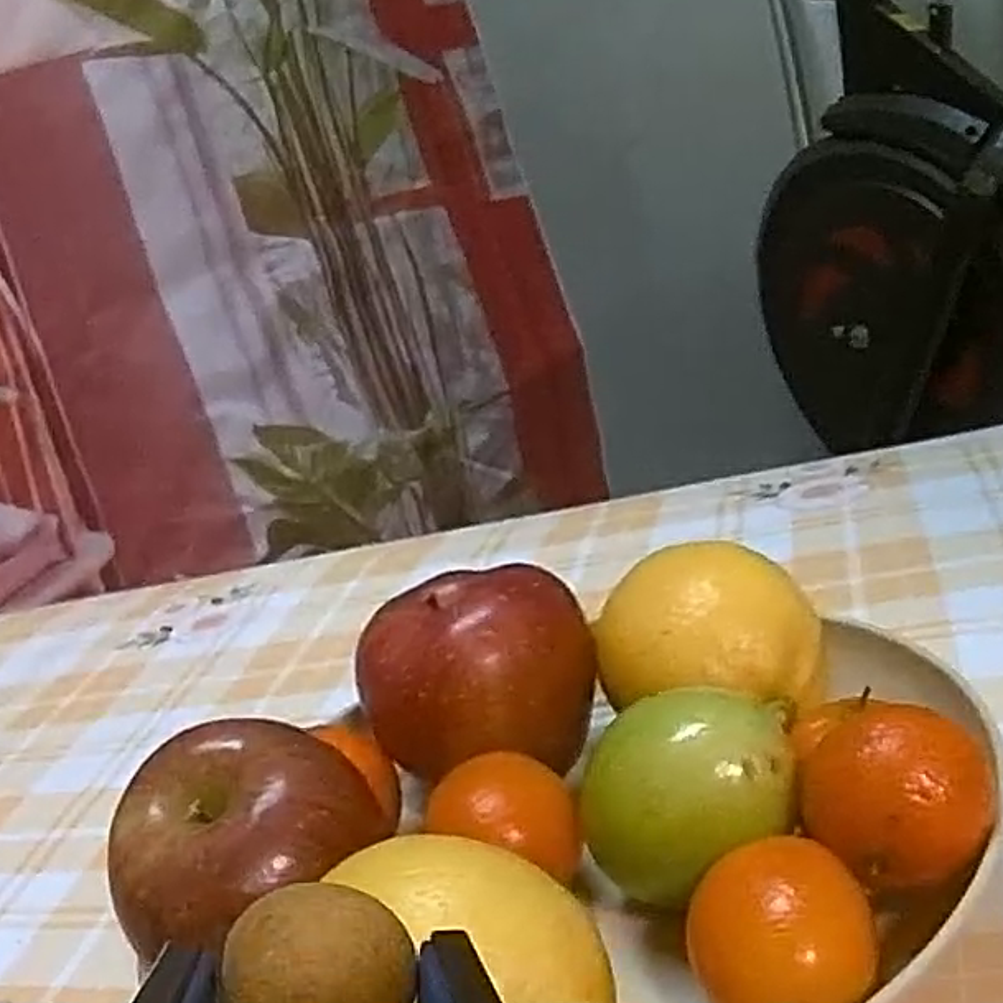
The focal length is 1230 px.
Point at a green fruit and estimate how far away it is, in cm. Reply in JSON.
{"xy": [687, 778], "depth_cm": 23.1}
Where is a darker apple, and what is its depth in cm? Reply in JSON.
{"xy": [468, 666], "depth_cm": 28.7}
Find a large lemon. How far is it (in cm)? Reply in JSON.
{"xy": [697, 615], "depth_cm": 27.6}
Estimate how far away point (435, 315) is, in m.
1.028
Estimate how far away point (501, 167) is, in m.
1.040
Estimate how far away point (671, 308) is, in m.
1.516
